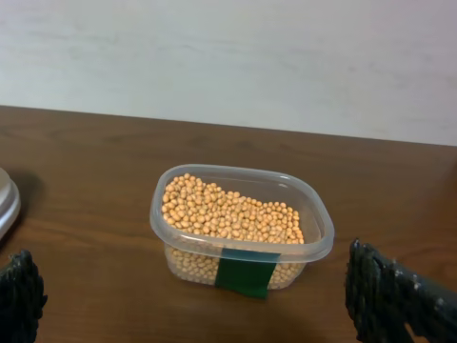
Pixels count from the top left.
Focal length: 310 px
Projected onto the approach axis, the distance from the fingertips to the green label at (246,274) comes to 13.4 centimeters.
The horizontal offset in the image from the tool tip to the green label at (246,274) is 5.2 centimeters right.
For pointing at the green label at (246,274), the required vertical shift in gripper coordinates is down.
